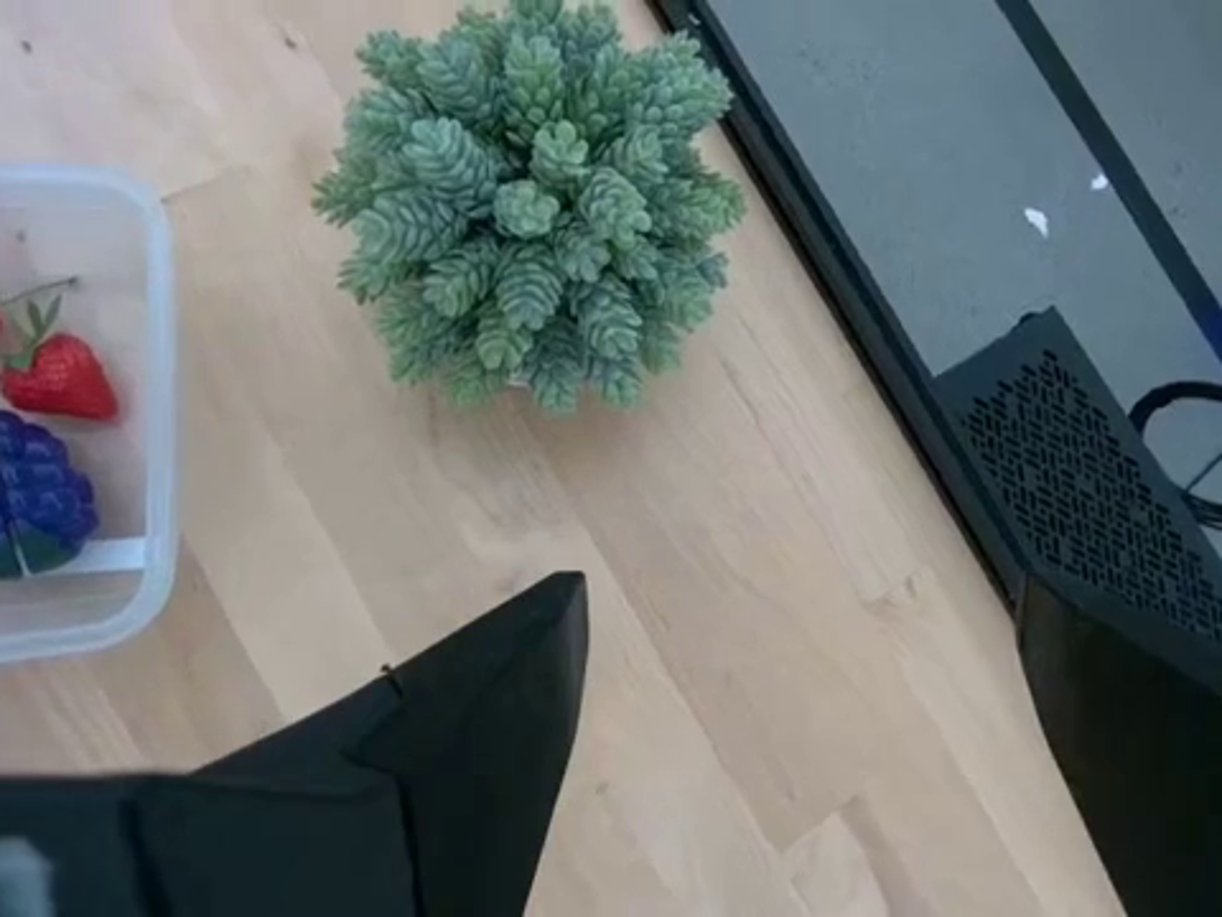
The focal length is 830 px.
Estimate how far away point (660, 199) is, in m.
0.28
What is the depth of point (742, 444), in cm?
39.1
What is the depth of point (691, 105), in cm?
27.4
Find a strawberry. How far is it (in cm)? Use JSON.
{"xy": [52, 378], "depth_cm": 30.4}
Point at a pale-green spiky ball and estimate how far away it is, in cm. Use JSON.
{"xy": [528, 194], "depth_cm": 24.8}
